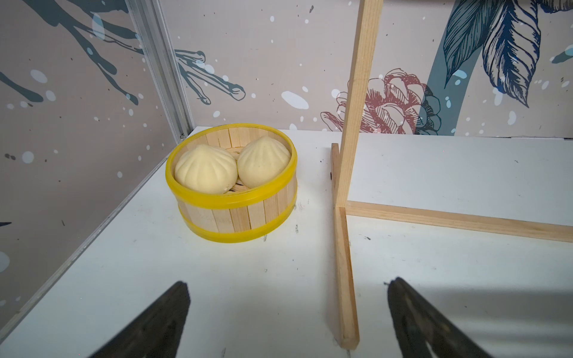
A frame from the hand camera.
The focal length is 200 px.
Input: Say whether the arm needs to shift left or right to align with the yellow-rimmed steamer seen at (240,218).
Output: Should be left.
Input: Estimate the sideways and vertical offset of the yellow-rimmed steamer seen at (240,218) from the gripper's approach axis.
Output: You'd move 1.9 in left and 1.9 in down.
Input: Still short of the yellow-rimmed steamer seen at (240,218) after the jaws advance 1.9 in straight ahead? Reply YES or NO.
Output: YES
